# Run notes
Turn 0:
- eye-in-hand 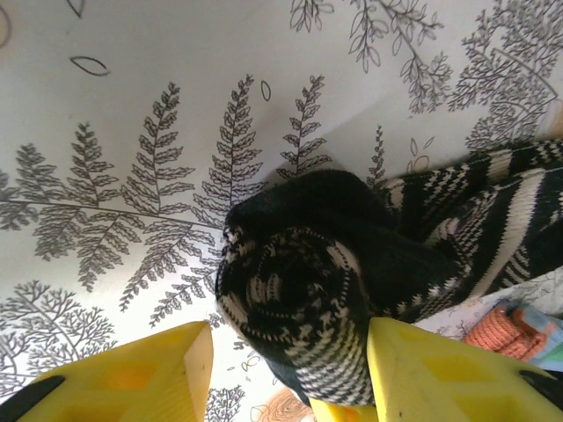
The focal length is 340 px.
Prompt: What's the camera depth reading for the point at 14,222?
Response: Around 7.9 centimeters

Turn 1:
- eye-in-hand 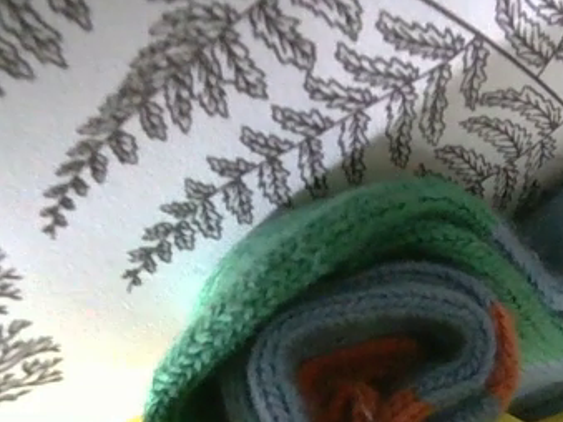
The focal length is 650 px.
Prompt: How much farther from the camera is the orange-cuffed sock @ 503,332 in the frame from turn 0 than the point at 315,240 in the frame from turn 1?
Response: 14.4 centimeters

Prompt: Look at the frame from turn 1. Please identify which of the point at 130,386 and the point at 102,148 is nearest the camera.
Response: The point at 102,148

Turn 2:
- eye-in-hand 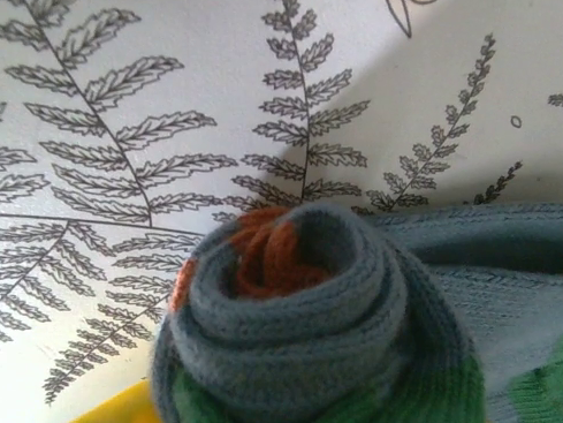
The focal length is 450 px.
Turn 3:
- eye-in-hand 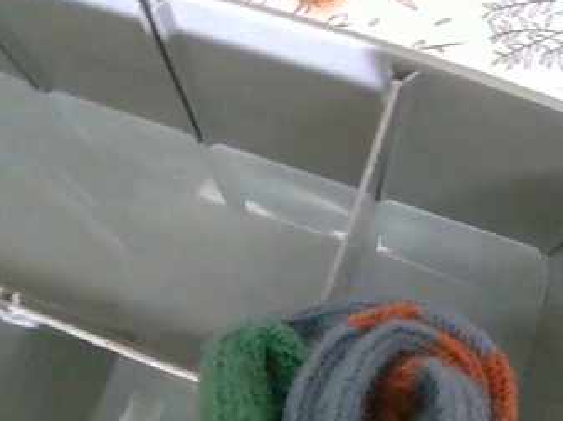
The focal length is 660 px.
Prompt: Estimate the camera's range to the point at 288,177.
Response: Around 22.3 centimeters

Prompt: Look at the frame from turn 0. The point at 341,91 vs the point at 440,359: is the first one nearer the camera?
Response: No

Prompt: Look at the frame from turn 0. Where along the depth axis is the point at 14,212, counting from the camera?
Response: Around 7.8 centimeters

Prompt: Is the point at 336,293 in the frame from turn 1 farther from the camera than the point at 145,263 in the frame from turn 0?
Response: No

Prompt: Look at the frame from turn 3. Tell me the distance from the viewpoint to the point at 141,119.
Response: Around 23.4 centimeters

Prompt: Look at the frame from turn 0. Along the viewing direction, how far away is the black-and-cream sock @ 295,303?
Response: Around 8.2 centimeters

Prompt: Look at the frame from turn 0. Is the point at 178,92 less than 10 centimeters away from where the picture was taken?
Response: Yes

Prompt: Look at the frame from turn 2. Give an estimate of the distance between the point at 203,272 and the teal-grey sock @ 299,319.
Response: Around 1.8 centimeters

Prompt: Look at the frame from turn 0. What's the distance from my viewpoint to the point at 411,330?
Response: Around 8.1 centimeters

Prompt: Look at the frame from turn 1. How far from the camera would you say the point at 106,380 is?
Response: Around 8.3 centimeters

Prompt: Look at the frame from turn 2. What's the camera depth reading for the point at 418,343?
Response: Around 7.4 centimeters

